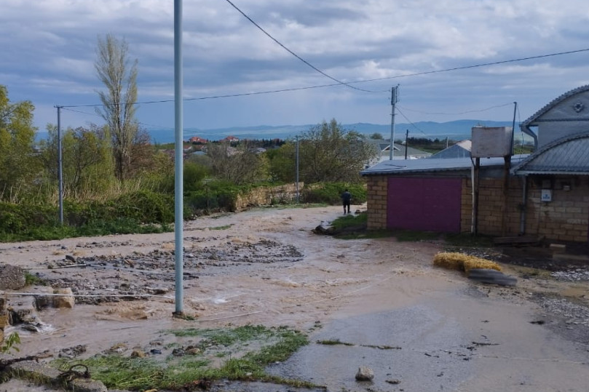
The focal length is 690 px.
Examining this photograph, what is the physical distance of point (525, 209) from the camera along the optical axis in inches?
863

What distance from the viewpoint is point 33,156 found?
27.9 m

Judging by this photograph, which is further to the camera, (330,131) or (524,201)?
(330,131)

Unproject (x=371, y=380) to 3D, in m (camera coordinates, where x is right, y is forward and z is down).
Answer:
(0.86, 7.76, 2.06)

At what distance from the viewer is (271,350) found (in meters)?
8.91

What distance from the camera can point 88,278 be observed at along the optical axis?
46.2ft

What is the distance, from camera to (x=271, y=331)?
33.6 ft

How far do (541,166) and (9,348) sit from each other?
16472mm

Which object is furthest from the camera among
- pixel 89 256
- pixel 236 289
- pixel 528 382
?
pixel 89 256

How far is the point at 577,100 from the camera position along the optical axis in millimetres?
21430

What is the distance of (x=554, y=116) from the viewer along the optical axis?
2169 centimetres

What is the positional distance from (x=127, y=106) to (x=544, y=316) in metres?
31.6

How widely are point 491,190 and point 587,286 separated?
22.9 feet

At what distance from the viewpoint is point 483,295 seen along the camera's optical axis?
555 inches

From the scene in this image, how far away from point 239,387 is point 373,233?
685 inches

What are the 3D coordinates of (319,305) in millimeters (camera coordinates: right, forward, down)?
(457, 12880, 2036)

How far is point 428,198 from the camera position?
77.3ft

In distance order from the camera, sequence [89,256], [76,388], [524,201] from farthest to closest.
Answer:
[524,201] > [89,256] > [76,388]

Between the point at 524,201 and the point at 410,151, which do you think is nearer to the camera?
the point at 524,201

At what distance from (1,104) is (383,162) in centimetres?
1551

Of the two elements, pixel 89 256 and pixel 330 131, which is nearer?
pixel 89 256

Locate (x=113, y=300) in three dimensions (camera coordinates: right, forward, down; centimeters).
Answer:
(-327, 1222, 189)

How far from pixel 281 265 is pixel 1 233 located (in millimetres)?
9778
